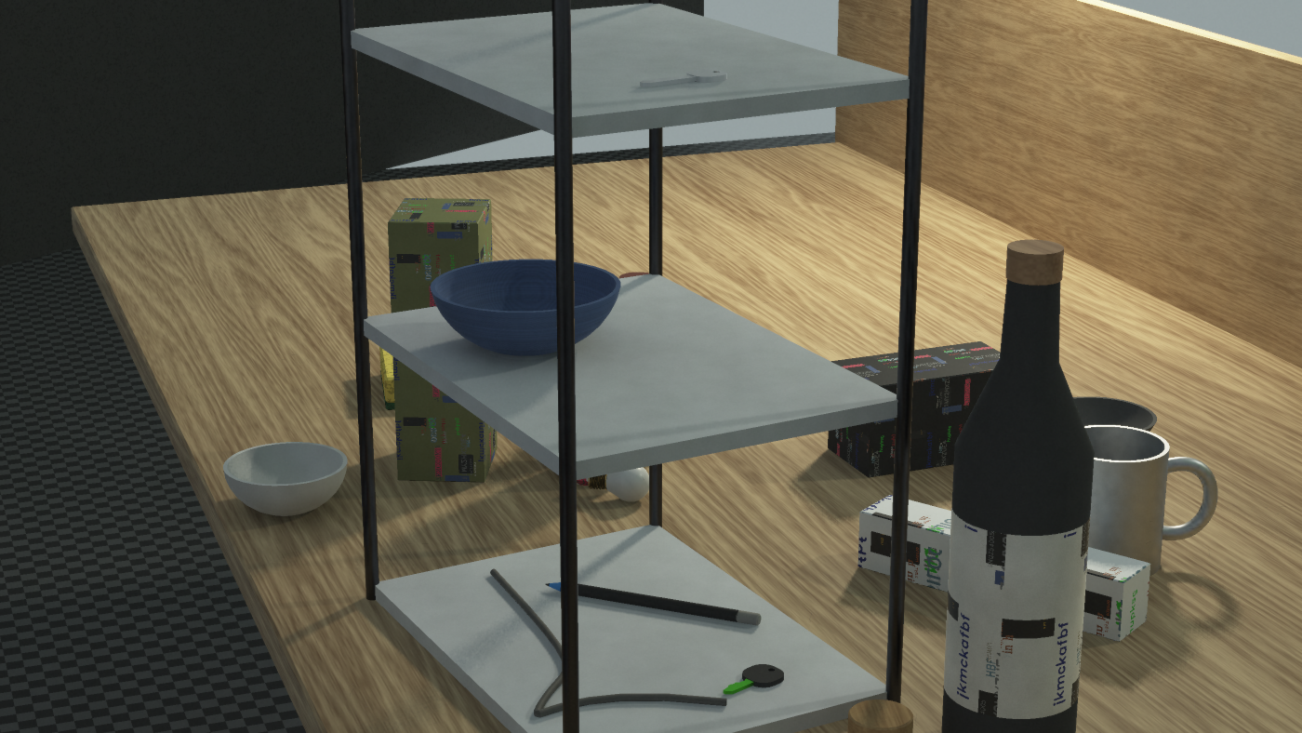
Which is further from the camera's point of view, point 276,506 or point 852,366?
point 852,366

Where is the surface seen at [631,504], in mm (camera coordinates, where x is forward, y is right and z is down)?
(1633, -15, 102)

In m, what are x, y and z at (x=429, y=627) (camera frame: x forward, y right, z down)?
(1.407, -0.141, 0.166)

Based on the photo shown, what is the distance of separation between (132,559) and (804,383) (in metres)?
2.458

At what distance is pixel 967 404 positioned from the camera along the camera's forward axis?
5.570 feet

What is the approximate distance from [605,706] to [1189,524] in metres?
0.464

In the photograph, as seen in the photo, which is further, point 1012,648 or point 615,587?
point 615,587

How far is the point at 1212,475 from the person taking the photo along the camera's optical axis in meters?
1.510

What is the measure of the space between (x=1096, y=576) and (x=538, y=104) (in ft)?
1.676

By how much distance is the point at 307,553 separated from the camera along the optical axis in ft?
5.071

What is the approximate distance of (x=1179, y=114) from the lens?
81.34 inches

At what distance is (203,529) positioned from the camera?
3.665 m

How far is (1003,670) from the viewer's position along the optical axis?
121.7 centimetres

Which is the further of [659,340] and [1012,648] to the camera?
[659,340]

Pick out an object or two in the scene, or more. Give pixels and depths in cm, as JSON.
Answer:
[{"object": "bowl", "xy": [521, 295], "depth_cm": 140.1}, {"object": "pen", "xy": [665, 604], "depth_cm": 142.7}]

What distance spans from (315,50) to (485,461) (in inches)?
169.83

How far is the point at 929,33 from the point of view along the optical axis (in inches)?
99.31

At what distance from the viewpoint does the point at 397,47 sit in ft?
4.251
